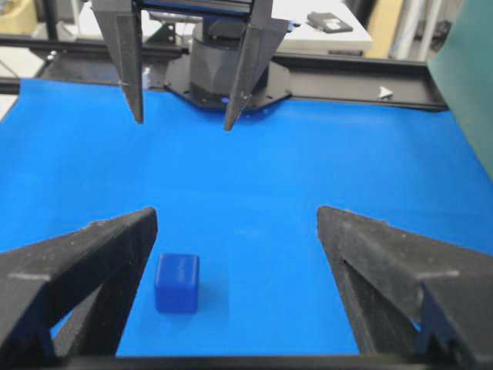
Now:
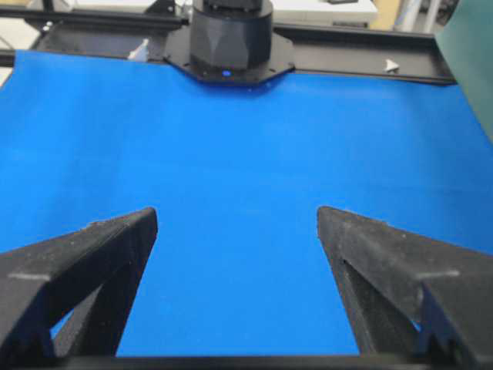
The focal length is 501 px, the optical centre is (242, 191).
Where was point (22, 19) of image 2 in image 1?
[27, 48]
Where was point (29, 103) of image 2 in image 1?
[33, 129]
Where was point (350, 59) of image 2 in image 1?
[345, 86]
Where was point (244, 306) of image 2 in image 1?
[243, 327]
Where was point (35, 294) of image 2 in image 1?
on the gripper
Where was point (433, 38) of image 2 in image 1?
[425, 66]
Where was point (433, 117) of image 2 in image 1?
[427, 142]
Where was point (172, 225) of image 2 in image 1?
[173, 248]
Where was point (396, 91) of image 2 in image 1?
[390, 117]
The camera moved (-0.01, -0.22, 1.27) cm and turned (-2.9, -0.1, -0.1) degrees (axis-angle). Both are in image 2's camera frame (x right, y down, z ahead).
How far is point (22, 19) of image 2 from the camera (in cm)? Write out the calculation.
In image 1: (27, 48)
Lens distortion: small
Without the rotation = (27, 48) rotated by (2.9, 0.1, 0.1) degrees = (25, 20)
Parallax in x = 25 - 22 = 3 px, too small to triangulate
Depth by eye ≈ 82.4 cm
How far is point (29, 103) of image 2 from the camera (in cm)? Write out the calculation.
In image 1: (33, 129)
Lens distortion: small
Without the rotation = (33, 129) rotated by (2.9, 0.1, 0.1) degrees = (33, 103)
Parallax in x = 33 - 29 = 4 px, too small to triangulate
Depth by eye ≈ 64.2 cm
